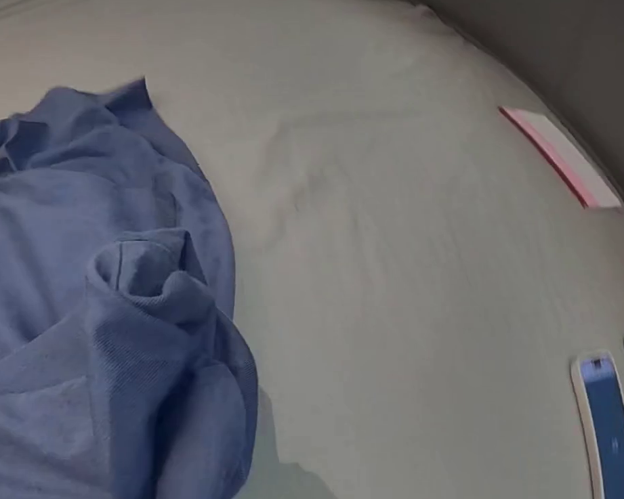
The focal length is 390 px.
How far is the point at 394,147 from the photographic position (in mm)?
410

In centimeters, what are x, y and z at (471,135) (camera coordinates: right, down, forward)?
(21.4, -15.5, 48.7)

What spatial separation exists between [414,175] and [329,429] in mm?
266

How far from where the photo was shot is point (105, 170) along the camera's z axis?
0.952ft

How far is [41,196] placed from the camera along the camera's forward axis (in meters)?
0.256

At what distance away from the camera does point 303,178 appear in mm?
339

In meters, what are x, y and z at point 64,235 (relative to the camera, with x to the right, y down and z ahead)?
(-0.171, -0.017, 0.234)

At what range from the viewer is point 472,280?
1.036ft

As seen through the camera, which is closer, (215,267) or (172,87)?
(215,267)

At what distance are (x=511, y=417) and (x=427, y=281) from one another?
118 mm

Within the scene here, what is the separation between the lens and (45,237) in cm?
23.1

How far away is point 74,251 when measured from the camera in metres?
0.228

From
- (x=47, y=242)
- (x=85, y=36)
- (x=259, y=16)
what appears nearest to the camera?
(x=47, y=242)

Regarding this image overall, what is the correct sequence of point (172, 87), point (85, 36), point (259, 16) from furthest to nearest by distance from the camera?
point (259, 16) > point (85, 36) > point (172, 87)

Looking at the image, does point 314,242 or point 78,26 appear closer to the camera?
point 314,242

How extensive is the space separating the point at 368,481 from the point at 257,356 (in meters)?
0.101

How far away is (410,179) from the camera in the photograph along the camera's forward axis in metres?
0.379

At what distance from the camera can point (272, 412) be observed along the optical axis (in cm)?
20.6

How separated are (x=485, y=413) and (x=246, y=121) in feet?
1.080

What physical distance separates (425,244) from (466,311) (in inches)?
2.52

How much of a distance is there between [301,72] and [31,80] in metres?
0.354

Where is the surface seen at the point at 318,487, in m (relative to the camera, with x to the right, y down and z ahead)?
(0.011, 0.127, 0.186)

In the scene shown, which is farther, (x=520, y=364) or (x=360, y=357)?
(x=520, y=364)
